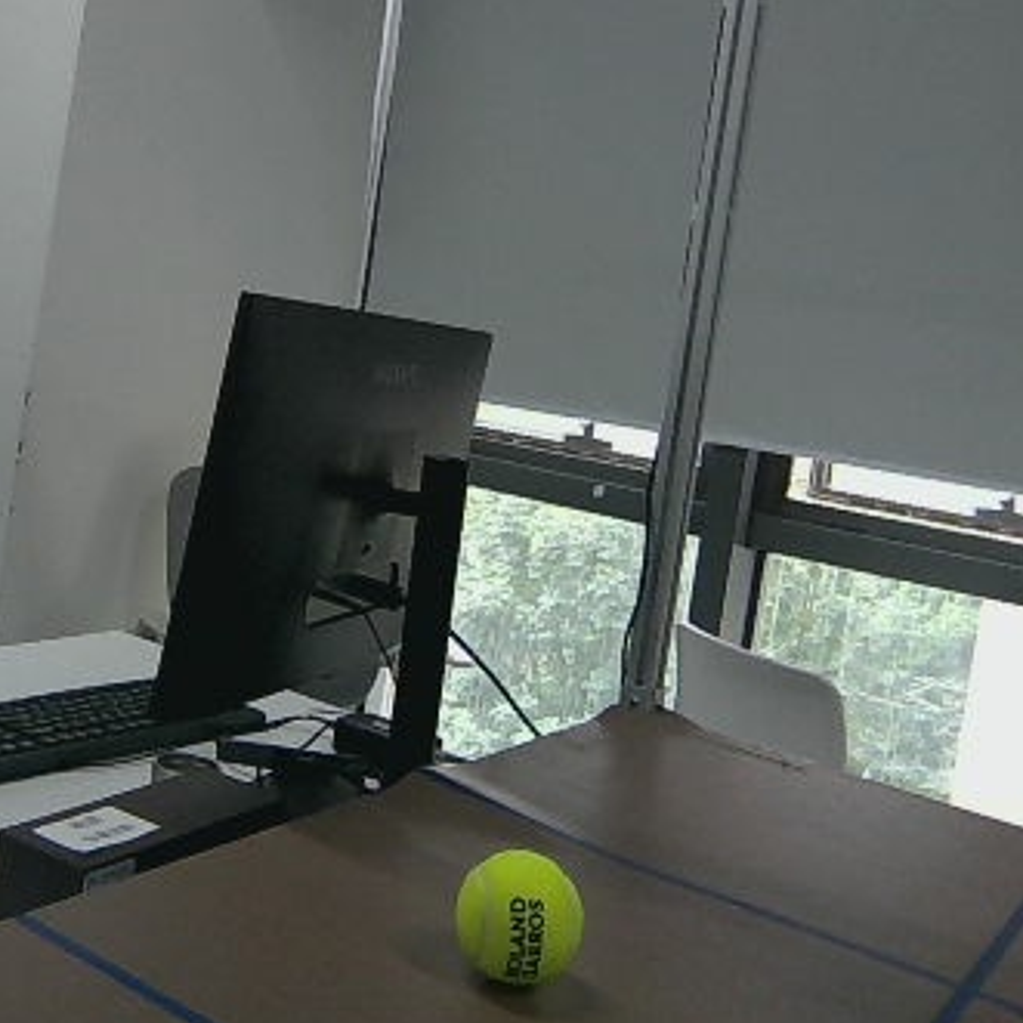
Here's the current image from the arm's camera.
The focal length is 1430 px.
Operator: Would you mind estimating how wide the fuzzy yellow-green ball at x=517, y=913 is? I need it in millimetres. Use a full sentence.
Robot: From the image, the width of the fuzzy yellow-green ball at x=517, y=913 is estimated at 68mm.
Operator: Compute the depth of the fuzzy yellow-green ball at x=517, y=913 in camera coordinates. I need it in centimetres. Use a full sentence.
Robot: The distance between the lens and the fuzzy yellow-green ball at x=517, y=913 is 75.9cm.
